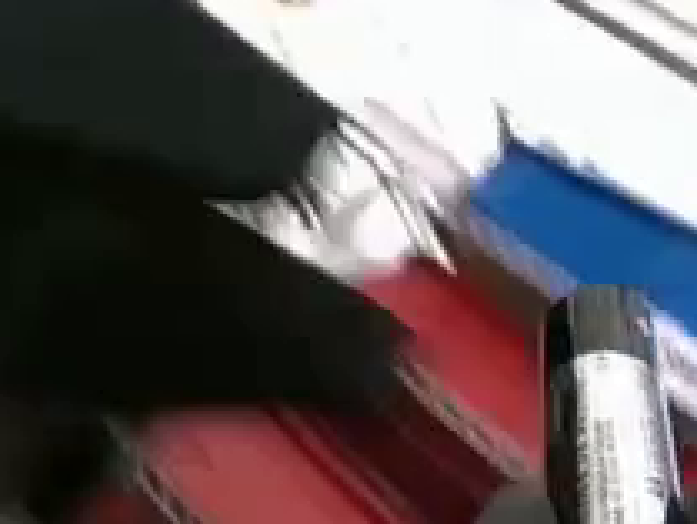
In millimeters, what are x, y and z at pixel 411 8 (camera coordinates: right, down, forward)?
(250, -913, 4024)

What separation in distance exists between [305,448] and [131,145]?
4.777ft

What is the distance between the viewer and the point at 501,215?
1.617 meters

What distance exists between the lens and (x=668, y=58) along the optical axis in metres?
3.373

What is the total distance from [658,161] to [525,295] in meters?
2.191

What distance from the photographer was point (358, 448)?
1558mm

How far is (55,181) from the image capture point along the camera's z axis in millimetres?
119

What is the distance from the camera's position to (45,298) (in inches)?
4.74

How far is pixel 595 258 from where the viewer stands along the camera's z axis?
154.3cm

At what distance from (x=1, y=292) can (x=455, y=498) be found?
134.0 cm

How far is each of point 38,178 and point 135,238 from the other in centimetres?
1.1

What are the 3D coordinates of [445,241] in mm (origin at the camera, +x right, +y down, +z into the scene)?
(156, -29, 1679)

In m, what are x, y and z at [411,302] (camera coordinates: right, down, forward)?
(0.099, 0.060, 1.586)

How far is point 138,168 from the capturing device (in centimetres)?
11.8

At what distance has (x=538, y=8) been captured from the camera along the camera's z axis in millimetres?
3683

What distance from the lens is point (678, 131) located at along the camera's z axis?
345.1 cm
